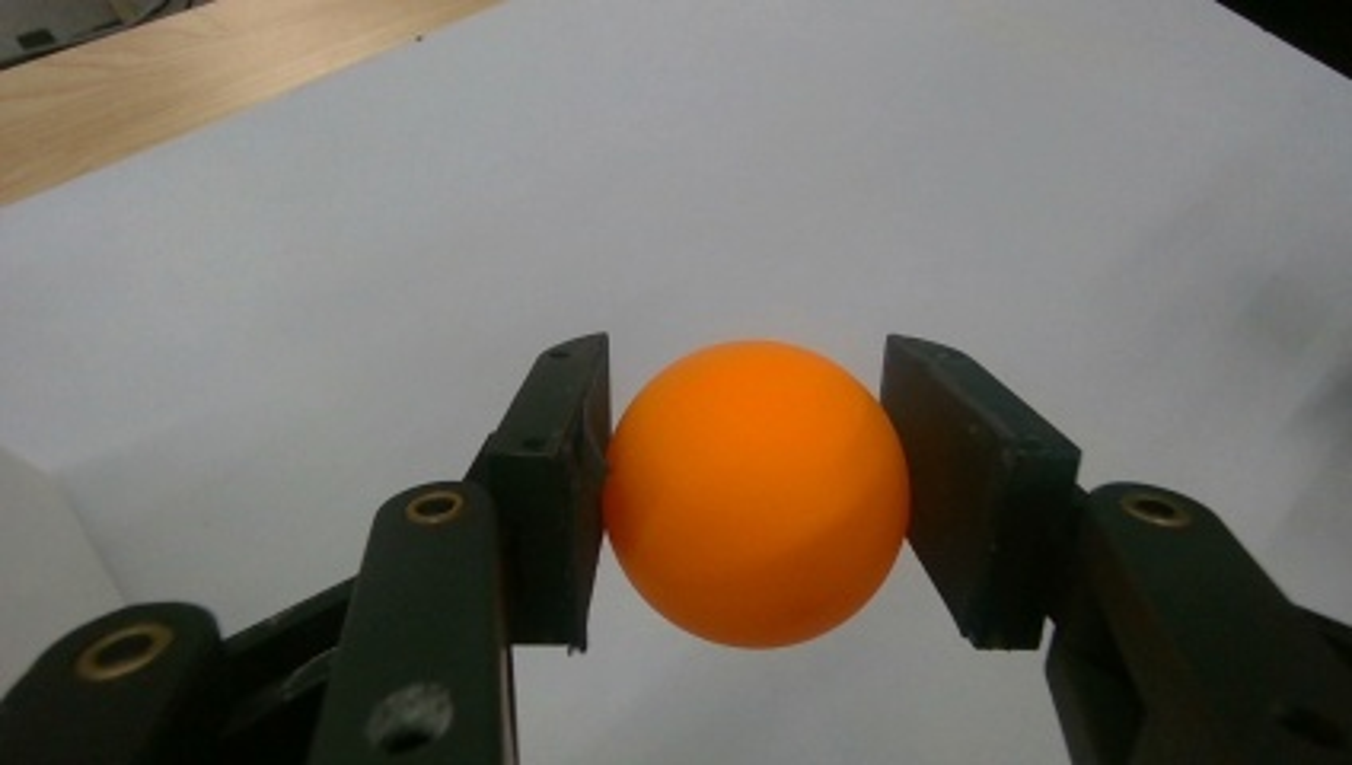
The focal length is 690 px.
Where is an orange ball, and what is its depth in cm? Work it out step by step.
Position in the image: (757, 486)
Opposite edges: (604, 494), (907, 494)
Size in the image = 907 - 604 = 303 px
Real size ≈ 4.1 cm
Distance from the camera = focal length × real size / size in the image = 690 × 4.1 / 303 = 9.3 cm
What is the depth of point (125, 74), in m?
0.317
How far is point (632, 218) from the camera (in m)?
0.283
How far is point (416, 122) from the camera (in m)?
0.295
